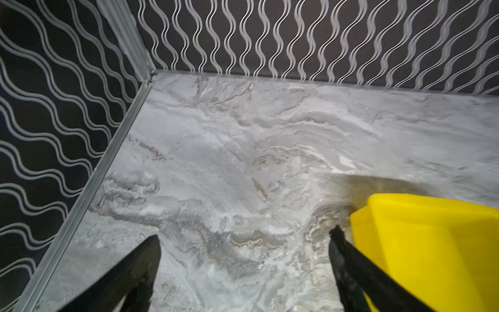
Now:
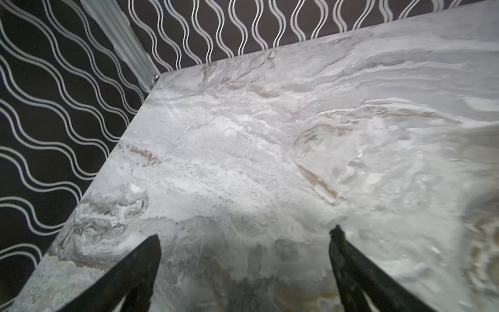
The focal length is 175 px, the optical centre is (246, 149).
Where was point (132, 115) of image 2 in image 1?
[128, 104]
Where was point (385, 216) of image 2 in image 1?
[284, 210]
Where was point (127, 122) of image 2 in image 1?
[125, 110]
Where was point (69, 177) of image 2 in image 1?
[83, 155]
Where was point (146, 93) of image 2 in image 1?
[142, 85]
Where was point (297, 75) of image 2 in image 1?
[264, 112]
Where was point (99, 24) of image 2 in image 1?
[109, 23]
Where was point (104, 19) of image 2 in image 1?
[114, 19]
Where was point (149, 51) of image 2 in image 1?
[148, 49]
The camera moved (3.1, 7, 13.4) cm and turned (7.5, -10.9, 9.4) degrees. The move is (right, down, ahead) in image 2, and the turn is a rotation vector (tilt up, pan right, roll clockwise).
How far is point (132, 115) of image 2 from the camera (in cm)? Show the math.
In image 1: (128, 104)
Lens distortion: small
With the camera's turn undone = (128, 104) rotated by (-7.5, 10.9, -9.4) degrees = (170, 146)
Disparity in x = 170 − 132 = 38 px
Pixels from centre = 170 − 246 = -76 px
Depth = (focal length × move right − pixels from centre × move ahead) / disparity = (175 × 3.1 − (-76) × 13.4) / 38 = (542.5 − (-1018.4)) / 38 = 1560.9 / 38 = 41.1 cm
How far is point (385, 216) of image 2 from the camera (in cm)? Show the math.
In image 1: (284, 210)
Lens distortion: small
With the camera's turn undone = (284, 210) rotated by (-7.5, 10.9, -9.4) degrees = (337, 231)
Disparity in x = 337 − 385 = -48 px
Pixels from centre = 337 − 246 = 91 px
Depth = (focal length × move right − pixels from centre × move ahead) / disparity = (175 × 3.1 − 91 × 13.4) / (-48) = (542.5 − 1219.4) / (-48) = -676.9 / (-48) = 14.1 cm
